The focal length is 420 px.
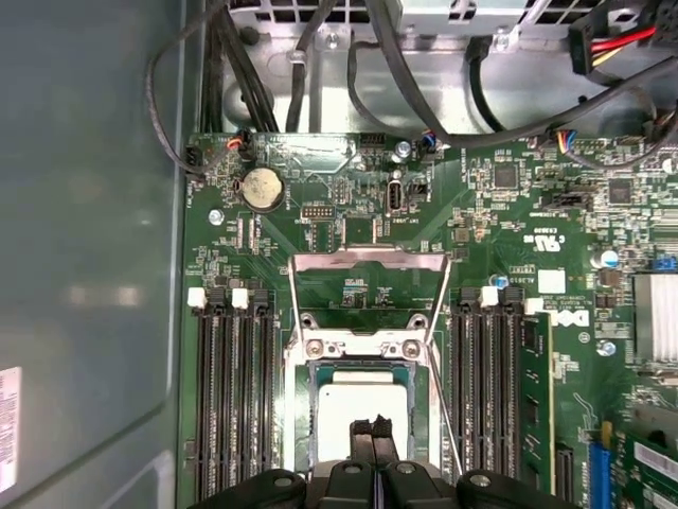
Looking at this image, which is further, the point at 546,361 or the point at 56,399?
the point at 546,361

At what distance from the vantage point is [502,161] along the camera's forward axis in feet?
0.699

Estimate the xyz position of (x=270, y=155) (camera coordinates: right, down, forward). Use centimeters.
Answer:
(-3.4, -5.4, 21.5)

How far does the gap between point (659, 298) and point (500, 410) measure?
0.093 metres

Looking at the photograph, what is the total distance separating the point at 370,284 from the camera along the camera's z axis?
0.688 ft

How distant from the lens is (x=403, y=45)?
0.764 feet

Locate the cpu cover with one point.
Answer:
(370, 256)

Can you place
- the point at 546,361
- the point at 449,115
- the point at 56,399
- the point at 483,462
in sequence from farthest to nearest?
the point at 449,115
the point at 483,462
the point at 546,361
the point at 56,399

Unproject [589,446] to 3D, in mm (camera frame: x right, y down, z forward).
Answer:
(123, 91, 203)

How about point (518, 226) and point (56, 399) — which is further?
point (518, 226)

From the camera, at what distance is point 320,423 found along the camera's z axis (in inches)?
7.77

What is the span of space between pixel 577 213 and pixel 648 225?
36 mm

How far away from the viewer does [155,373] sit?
0.611ft

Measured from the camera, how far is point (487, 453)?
0.661 feet

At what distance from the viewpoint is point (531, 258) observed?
8.25 inches

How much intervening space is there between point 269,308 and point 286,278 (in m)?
0.017

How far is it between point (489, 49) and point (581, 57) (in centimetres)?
6.0

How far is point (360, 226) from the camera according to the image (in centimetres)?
21.2
